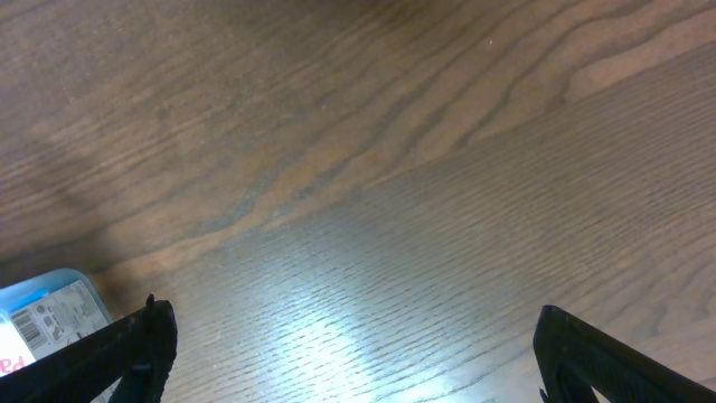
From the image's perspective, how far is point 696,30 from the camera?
0.756ft

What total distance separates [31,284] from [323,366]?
0.200 meters

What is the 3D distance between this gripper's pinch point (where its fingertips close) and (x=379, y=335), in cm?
18.0

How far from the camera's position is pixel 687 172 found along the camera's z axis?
0.796ft

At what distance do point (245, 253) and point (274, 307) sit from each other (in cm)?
4.4

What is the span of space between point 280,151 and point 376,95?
7.5 cm

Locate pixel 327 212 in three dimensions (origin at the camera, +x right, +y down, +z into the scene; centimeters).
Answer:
(-1.9, 0.8, 25.1)

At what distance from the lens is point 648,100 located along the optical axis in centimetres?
23.7

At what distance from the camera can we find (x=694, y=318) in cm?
25.6

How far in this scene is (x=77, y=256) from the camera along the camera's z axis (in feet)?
0.850

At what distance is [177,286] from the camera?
0.261m

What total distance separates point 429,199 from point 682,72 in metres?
0.183

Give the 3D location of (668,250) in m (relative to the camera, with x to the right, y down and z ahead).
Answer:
(0.218, 0.035, 0.250)

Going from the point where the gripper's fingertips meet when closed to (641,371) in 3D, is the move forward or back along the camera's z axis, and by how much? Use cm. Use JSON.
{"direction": "back", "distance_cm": 3.2}

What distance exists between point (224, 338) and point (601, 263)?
0.902 feet

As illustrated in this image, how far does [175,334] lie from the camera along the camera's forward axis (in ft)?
0.318

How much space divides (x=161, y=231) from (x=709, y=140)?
0.378 metres

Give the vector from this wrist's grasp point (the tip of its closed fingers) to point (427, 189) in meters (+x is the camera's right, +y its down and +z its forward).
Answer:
(0.050, -0.042, 0.153)

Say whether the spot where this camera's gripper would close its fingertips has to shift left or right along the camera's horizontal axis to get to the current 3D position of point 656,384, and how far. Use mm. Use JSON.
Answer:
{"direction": "right", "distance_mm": 50}

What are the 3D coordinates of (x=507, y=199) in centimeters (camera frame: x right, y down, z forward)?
(10.4, 0.0, 24.8)

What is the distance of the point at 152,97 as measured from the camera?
24.3 cm

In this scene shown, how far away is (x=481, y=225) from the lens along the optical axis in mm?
250
